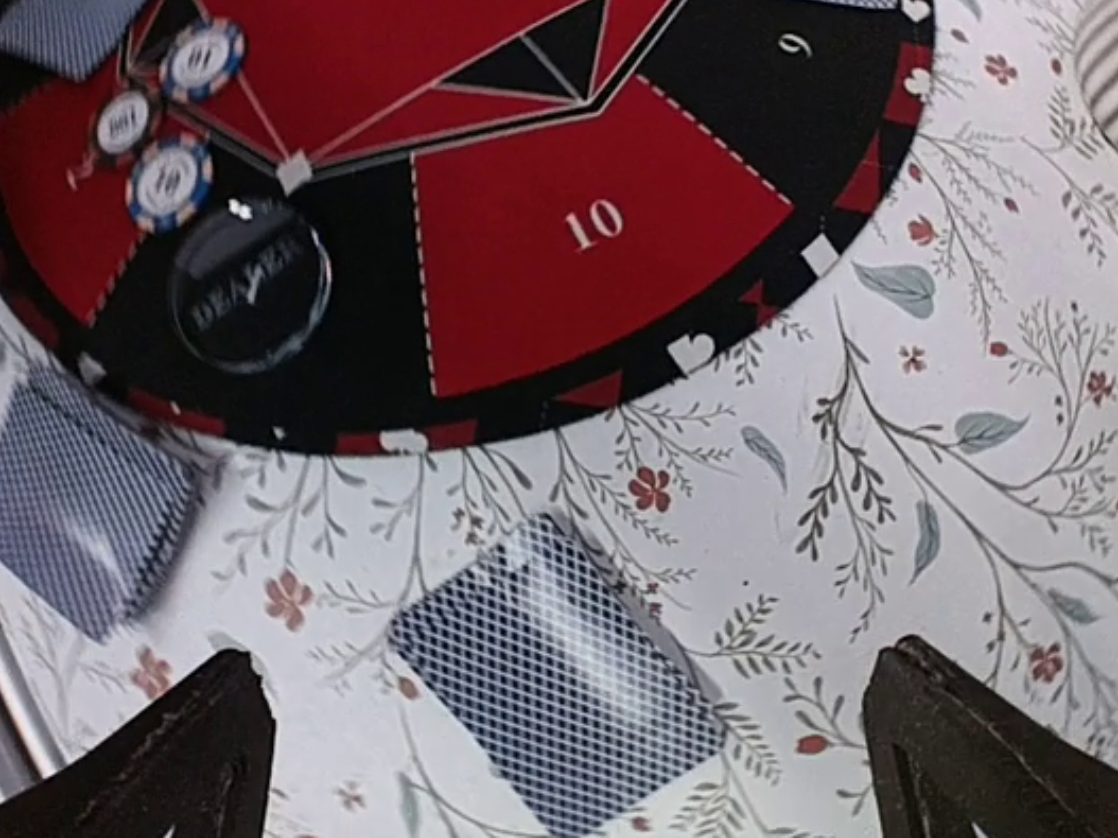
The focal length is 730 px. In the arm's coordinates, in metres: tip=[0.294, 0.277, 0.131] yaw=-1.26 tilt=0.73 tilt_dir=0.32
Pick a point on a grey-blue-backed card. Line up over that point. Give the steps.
Grey-blue-backed card: at (529, 648)
Spot straight below the gripper: (572, 610)
Gap right in the image ≈ -0.013 m
Gap up in the image ≈ -0.012 m
Image right, in the arm's axes = (cos(yaw), sin(yaw)) = (cos(-1.26), sin(-1.26)) = (0.306, -0.952)
Image up, in the arm's axes = (-sin(yaw), cos(yaw)) = (0.952, 0.306)
Move = gap right × image right + gap up × image up = -0.013 × (0.306, -0.952) + (-0.012) × (0.952, 0.306) = (-0.015, 0.009) m
Goal = tip + move = (0.294, 0.277) + (-0.015, 0.009) = (0.279, 0.286) m
Distance to move = √((-0.015)² + 0.009²) = 0.017 m
Already lined up (within 0.02 m)? 0.017 < 0.02, so yes
